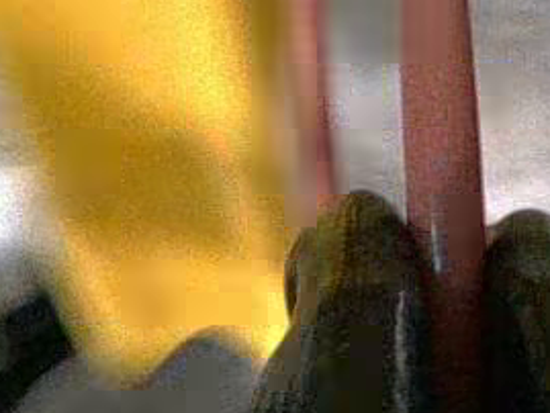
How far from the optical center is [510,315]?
0.234 ft

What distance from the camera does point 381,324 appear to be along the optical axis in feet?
0.223

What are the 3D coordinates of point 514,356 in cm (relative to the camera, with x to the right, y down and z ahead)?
(2.0, 1.3, 6.8)

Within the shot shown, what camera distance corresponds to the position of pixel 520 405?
6.5 cm

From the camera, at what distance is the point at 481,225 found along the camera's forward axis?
0.281 feet

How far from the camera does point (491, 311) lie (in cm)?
7.8

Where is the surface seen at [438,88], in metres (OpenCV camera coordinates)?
(0.018, -0.013, 0.092)

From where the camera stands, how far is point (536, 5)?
3.000 feet

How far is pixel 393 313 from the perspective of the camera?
6.9 cm

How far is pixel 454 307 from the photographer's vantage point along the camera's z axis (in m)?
0.080

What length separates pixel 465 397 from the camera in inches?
3.05
